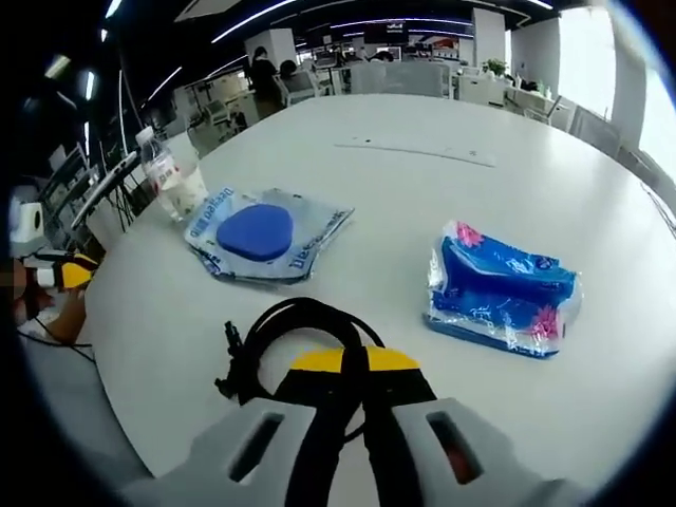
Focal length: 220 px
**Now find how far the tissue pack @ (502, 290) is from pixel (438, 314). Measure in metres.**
Roughly 0.056 metres in a straight line.

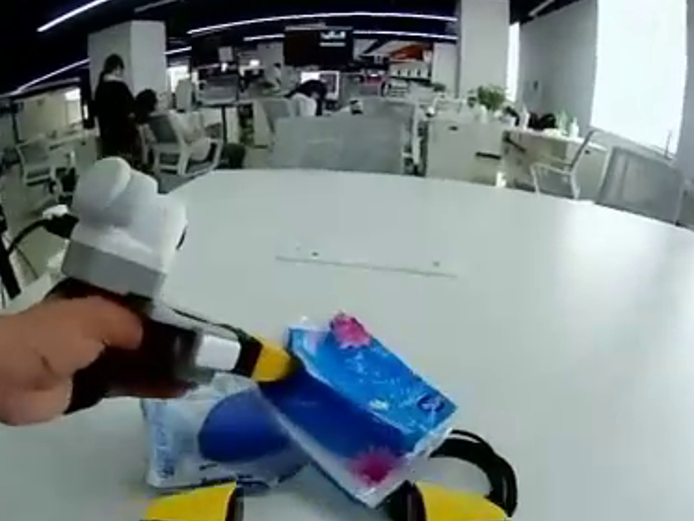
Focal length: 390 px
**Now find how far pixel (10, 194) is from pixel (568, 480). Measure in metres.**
Roughly 5.343 metres in a straight line.

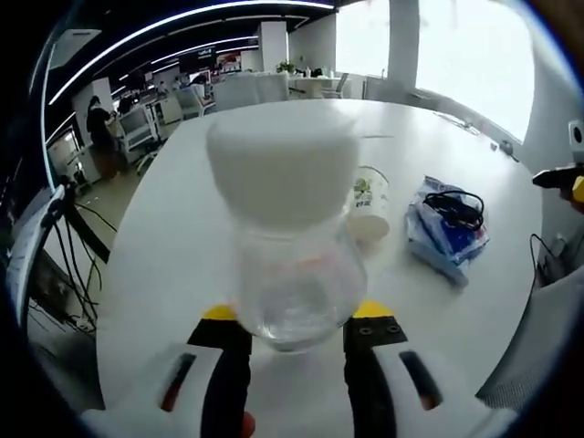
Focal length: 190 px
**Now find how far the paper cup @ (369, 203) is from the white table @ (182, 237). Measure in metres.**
Roughly 0.251 metres in a straight line.

